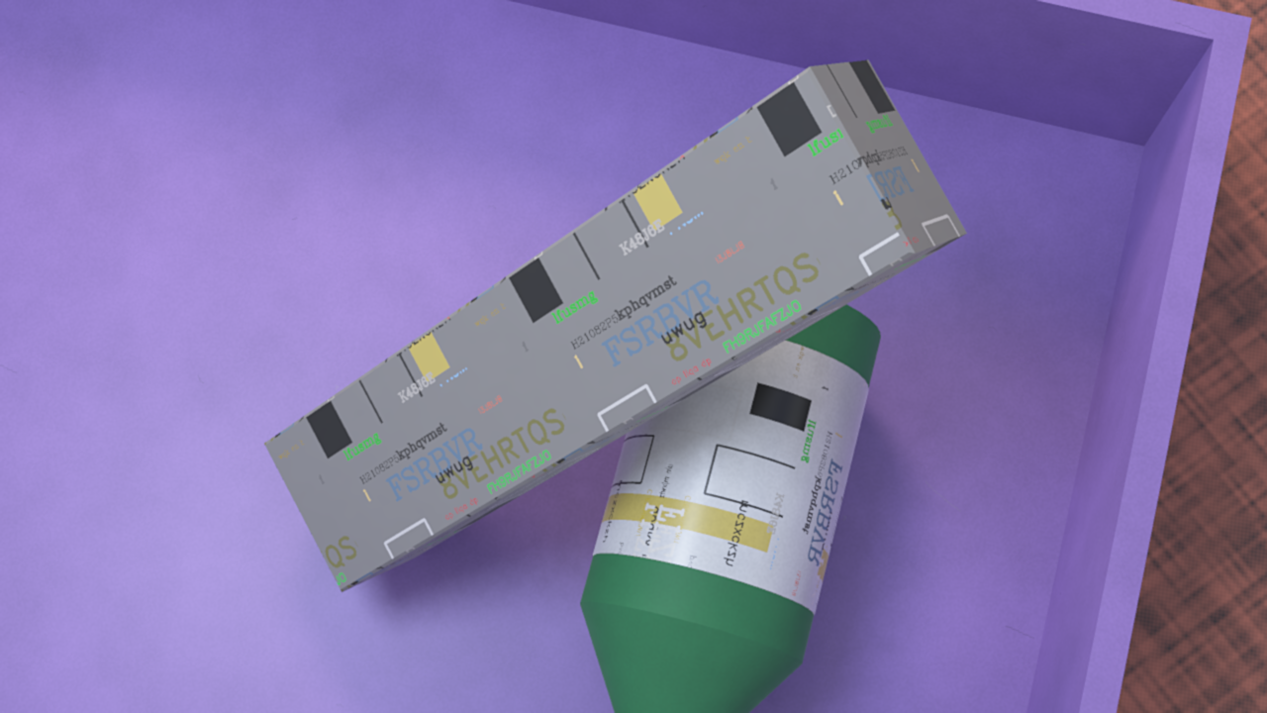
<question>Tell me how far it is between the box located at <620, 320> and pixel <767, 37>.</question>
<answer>0.144 m</answer>
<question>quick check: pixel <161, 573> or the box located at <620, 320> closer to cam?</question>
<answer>the box located at <620, 320></answer>
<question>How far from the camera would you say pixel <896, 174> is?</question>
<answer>0.370 m</answer>
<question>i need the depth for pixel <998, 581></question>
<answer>0.476 m</answer>
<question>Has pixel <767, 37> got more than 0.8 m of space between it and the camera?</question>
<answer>no</answer>
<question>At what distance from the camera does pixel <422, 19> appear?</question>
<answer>0.528 m</answer>
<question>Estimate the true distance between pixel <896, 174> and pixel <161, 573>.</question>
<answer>0.244 m</answer>
